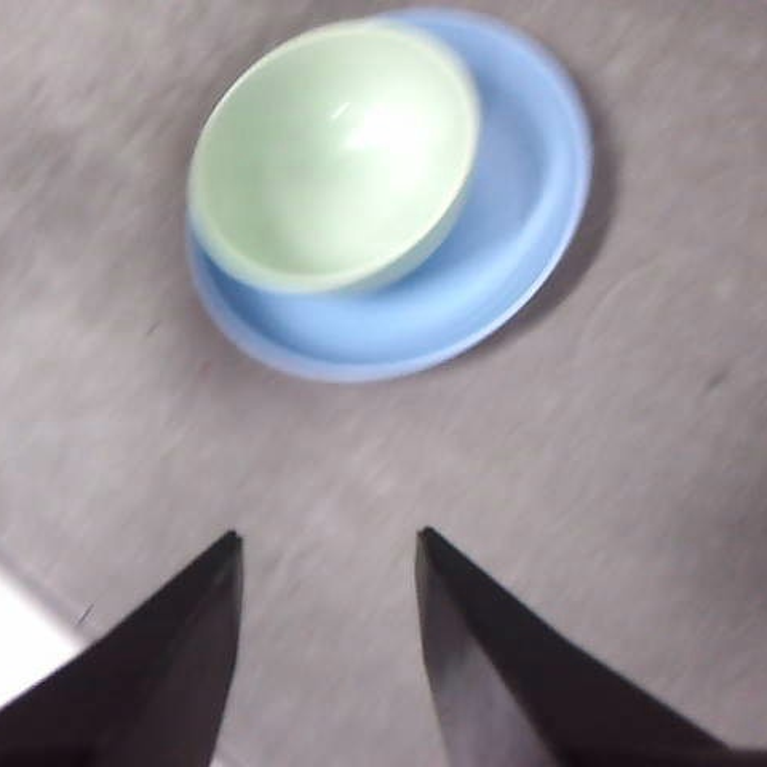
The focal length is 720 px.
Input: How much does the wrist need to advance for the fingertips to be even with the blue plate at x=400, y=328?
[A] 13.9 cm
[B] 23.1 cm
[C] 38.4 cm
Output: [B]
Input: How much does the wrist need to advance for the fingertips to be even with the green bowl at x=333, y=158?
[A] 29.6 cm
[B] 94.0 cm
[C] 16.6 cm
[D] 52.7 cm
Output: [A]
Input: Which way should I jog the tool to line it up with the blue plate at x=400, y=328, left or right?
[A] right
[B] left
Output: [A]
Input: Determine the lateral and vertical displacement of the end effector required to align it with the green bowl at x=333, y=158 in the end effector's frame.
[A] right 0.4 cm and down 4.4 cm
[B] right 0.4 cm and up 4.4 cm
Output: [B]
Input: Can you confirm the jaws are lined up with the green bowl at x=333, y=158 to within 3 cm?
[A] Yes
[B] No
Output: [B]
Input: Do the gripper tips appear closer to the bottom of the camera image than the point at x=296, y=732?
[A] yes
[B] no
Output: [B]
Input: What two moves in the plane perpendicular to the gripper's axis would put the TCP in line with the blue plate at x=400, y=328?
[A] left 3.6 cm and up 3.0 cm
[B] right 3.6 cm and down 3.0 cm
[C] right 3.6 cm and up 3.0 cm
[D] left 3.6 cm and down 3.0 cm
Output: [B]
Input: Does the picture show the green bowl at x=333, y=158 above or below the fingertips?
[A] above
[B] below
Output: [A]
